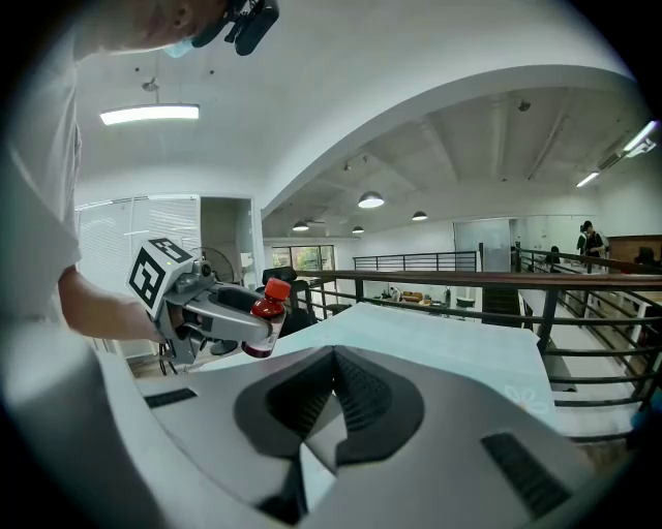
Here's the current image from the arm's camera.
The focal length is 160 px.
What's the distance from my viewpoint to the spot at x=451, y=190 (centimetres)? about 466.2cm
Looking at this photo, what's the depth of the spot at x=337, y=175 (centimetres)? about 408.9cm
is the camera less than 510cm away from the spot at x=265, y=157 yes
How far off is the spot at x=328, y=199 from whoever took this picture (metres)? about 5.603m
